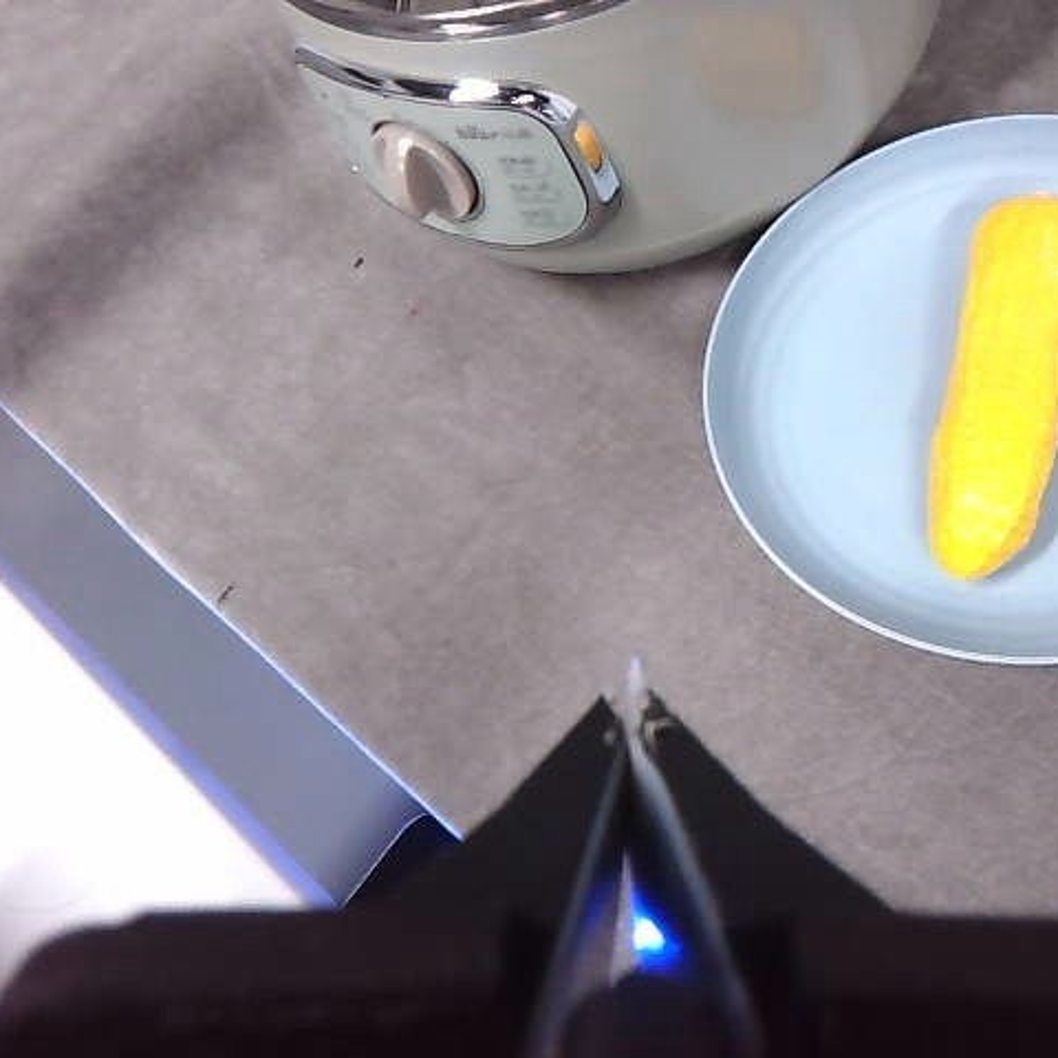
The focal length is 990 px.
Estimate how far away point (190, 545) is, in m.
0.413
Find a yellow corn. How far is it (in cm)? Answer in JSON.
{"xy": [1037, 243], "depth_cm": 32.0}
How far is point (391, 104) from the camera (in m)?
0.318
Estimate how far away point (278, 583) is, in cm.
39.6
